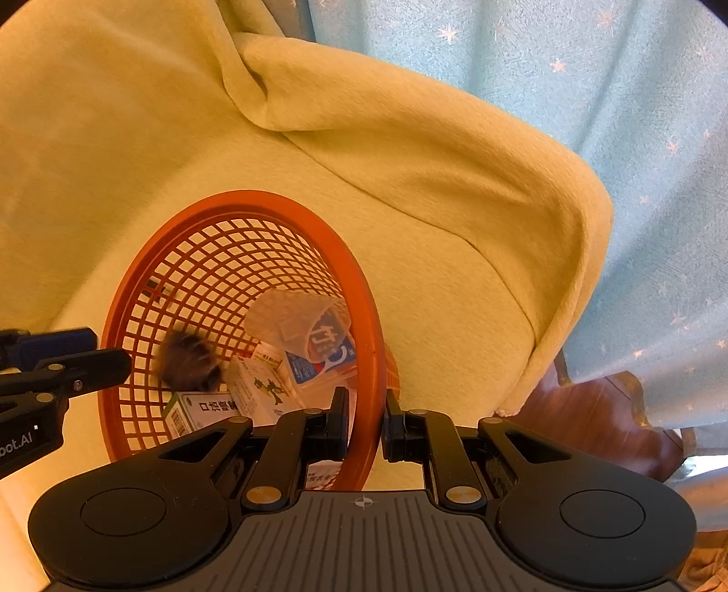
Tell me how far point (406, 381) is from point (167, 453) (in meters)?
0.291

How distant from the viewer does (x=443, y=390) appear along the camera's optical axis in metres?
0.337

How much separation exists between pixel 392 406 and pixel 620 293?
1.724 feet

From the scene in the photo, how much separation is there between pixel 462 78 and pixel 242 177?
1.114ft

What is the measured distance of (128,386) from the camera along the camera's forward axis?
17.6 cm

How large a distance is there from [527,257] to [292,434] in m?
0.340

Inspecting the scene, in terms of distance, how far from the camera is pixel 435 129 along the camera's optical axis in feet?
0.926

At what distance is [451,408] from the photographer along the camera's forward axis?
0.332 meters

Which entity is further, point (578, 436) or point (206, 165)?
point (578, 436)

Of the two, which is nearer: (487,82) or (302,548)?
(302,548)

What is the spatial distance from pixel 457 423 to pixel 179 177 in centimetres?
52.4

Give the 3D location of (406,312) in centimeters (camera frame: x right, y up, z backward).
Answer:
(4.7, 0.4, -36.4)

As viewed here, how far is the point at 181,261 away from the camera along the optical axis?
0.610 feet

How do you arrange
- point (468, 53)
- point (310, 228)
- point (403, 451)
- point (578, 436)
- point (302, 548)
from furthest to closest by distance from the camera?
point (578, 436) → point (468, 53) → point (310, 228) → point (403, 451) → point (302, 548)

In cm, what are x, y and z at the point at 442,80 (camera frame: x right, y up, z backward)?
(10.9, 32.2, -37.2)

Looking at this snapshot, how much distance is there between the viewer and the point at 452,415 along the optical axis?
33.0 cm

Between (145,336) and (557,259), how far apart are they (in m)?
0.369

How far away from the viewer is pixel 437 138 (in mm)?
292

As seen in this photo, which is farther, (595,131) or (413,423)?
(595,131)

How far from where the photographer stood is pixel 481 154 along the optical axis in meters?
0.271

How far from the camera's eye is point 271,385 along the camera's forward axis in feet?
0.702

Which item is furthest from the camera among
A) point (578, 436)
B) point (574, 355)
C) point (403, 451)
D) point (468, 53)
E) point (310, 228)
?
point (578, 436)

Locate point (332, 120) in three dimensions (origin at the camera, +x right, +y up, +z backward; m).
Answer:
(-0.037, 0.230, -0.352)
